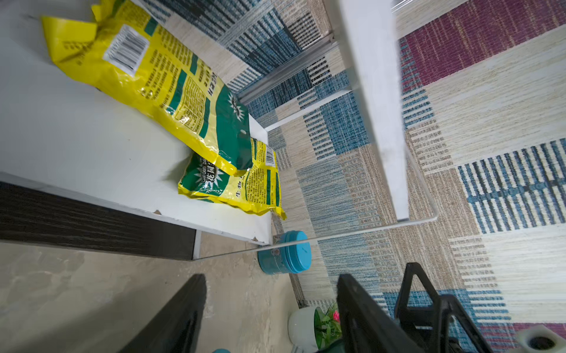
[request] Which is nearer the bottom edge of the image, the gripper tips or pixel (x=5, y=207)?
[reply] The gripper tips are nearer the bottom of the image than pixel (x=5, y=207).
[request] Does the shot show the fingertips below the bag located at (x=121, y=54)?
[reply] Yes.
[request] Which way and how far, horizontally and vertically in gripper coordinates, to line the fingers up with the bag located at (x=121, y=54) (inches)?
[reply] Go 4.1 inches to the left and 3.7 inches up.
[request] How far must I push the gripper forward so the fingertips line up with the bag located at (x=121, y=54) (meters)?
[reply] It's 0.093 meters.
